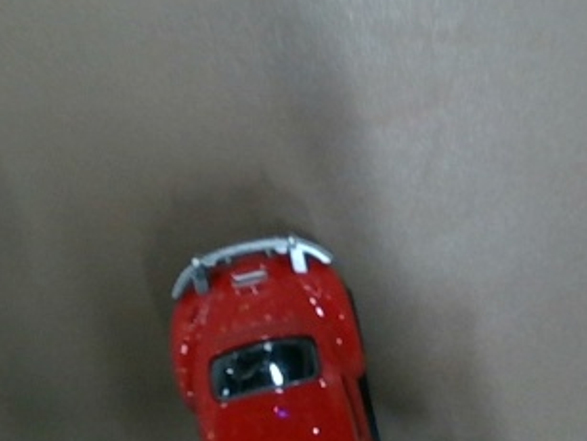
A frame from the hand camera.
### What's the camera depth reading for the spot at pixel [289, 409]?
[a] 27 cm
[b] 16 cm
[b] 16 cm

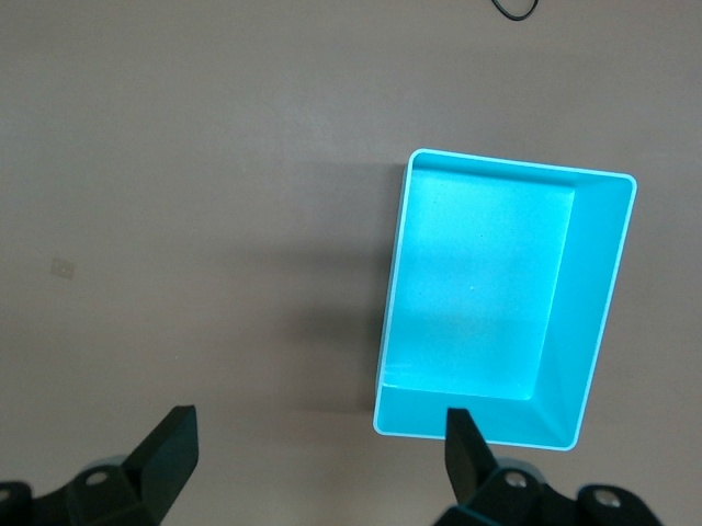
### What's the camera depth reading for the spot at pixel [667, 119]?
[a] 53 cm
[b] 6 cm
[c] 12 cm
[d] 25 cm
[a] 53 cm

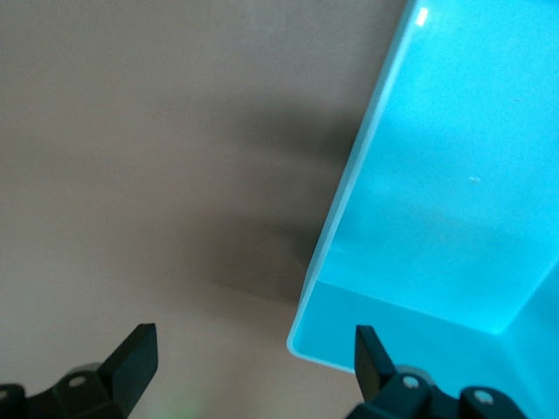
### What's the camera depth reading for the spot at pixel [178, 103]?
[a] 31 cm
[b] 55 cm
[a] 31 cm

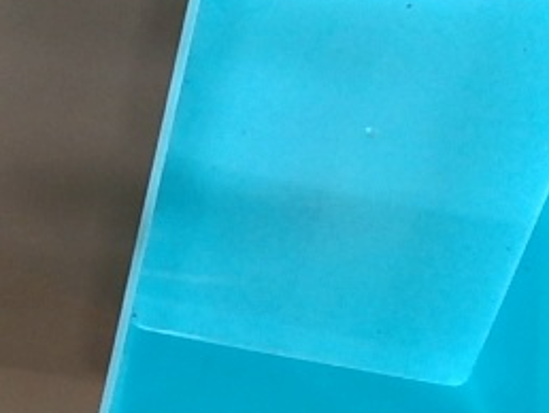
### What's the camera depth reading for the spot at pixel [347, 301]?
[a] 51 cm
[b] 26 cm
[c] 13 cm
[a] 51 cm

